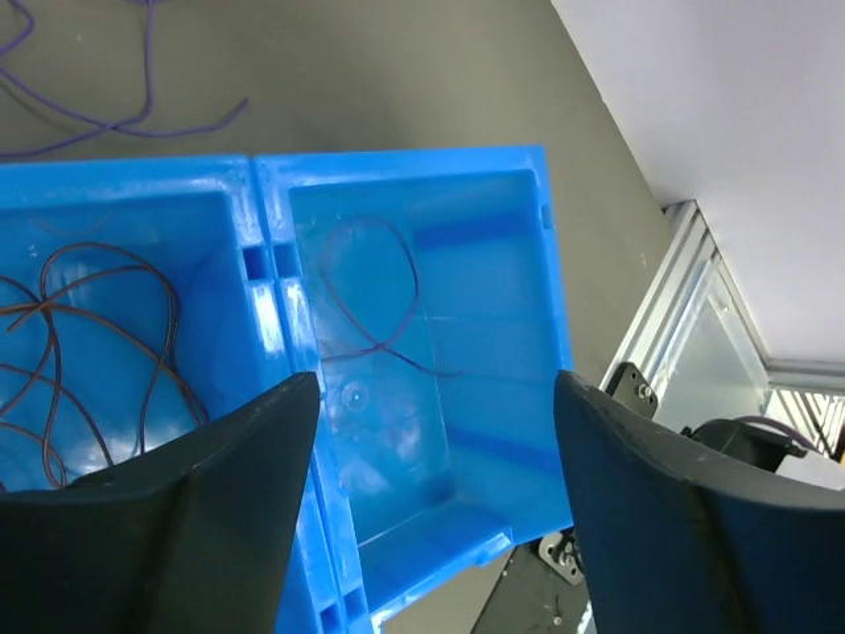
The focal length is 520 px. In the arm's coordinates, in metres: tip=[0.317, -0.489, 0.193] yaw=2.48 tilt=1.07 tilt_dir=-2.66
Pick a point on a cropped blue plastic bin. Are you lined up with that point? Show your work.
Cropped blue plastic bin: at (439, 377)
Going straight down, the gripper lands at: (254, 368)
Error right in the image ≈ 0.126 m
Error up in the image ≈ -0.009 m
Image right, in the arm's axes = (cos(yaw), sin(yaw)) = (cos(2.48), sin(2.48)) = (-0.789, 0.614)
Image up, in the arm's axes = (-sin(yaw), cos(yaw)) = (-0.614, -0.789)
Move = error right × image right + error up × image up = 0.126 × (-0.789, 0.614) + (-0.009) × (-0.614, -0.789) = (-0.094, 0.084) m
Target = tip + move = (0.317, -0.489) + (-0.094, 0.084) = (0.223, -0.405) m
Distance to move = √((-0.094)² + 0.084²) = 0.126 m
Lined up (within 0.02 m)? 0.126 ≥ 0.02, so no
